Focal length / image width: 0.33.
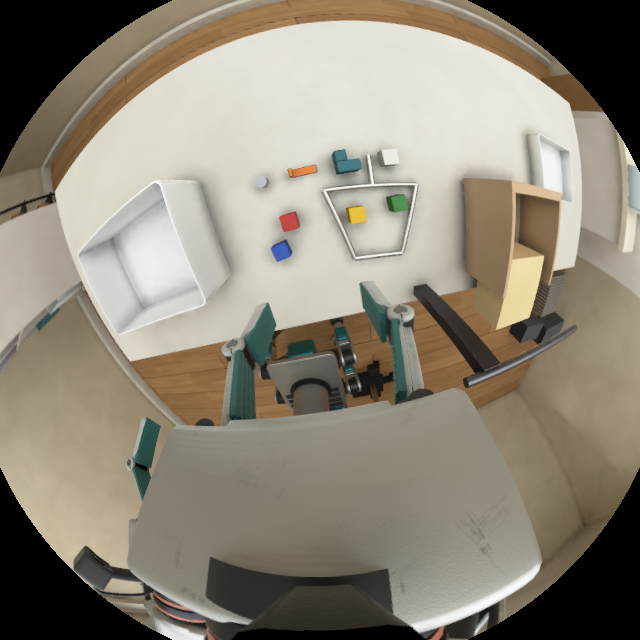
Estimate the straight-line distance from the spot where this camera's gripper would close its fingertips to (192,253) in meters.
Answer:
0.243

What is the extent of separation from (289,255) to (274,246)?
32mm

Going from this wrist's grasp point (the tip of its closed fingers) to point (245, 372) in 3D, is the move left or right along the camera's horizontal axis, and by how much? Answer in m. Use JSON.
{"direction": "left", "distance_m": 0.041}

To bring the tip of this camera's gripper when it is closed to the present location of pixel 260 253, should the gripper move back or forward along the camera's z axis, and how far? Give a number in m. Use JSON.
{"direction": "forward", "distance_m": 0.224}

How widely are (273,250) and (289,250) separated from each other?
0.097ft

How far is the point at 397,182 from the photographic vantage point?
0.318m

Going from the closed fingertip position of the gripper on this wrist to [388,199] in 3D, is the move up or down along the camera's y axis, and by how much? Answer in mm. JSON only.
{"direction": "up", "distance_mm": 216}

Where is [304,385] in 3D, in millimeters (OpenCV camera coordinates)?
(-68, 289, 907)

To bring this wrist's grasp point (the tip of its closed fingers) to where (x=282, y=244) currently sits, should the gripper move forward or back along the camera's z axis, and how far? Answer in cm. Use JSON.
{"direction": "forward", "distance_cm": 18.9}

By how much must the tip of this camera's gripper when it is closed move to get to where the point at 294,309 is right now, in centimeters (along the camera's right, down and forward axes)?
(-5.4, -1.8, 29.8)

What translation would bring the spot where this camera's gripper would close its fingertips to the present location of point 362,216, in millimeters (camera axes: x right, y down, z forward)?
(78, -176, 166)

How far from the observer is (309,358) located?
85.6cm

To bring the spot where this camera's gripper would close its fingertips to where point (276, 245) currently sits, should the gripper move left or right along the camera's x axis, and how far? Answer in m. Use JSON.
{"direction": "left", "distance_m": 0.076}

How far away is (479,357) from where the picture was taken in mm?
242

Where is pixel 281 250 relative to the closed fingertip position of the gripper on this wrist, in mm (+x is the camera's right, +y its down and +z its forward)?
(-67, -120, 195)

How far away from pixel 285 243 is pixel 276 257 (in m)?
0.031

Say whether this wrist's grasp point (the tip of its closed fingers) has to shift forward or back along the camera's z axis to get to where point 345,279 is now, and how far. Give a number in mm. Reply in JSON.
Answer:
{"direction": "forward", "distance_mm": 264}

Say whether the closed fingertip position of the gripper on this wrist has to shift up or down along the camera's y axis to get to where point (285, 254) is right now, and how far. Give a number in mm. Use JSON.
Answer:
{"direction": "up", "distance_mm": 114}

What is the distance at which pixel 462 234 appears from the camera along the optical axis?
0.379m

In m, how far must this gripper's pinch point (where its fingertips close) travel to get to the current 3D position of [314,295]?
0.285
